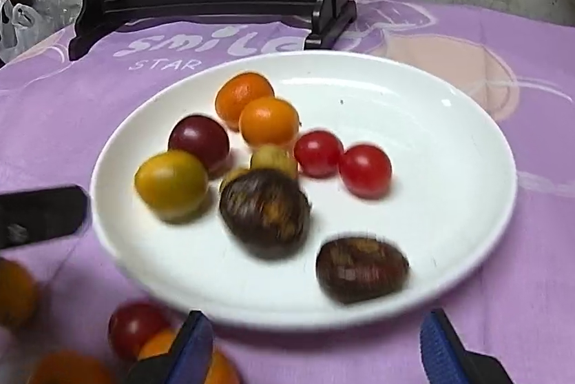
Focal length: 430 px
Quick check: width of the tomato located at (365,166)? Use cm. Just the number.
2.9
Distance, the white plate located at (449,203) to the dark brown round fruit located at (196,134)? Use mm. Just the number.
154
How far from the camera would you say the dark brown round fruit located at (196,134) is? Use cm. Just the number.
24.5
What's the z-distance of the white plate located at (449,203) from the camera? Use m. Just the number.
0.237
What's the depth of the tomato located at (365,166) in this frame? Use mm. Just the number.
235
